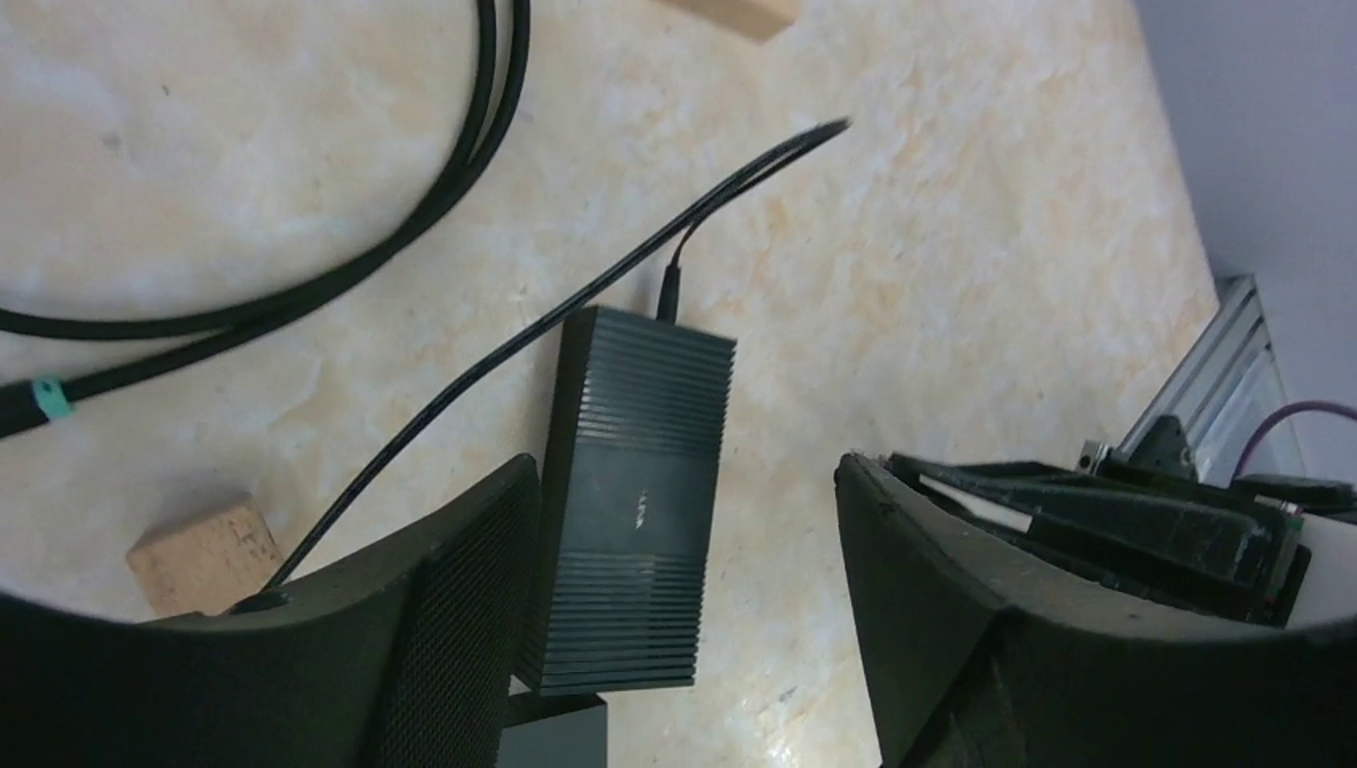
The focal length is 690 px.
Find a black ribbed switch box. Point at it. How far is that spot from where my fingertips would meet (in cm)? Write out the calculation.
Where the fingertips would meet: at (689, 474), depth ≈ 14.9 cm
Black ribbed switch box: at (642, 368), depth ≈ 26.2 cm
Forward = object depth − fingertip depth = 26.2 − 14.9 = 11.3 cm
Right of the fingertips ≈ -1.8 cm
Down from the fingertips ≈ -2.5 cm
Straight-line distance = √(forward² + right² + down²) = √(11.3² + (-1.8)² + (-2.5)²) = 11.7 cm
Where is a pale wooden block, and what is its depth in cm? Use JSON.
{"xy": [205, 560], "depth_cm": 18.4}
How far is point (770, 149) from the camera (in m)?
0.33
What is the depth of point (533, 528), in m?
0.14
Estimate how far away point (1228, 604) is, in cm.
22.4
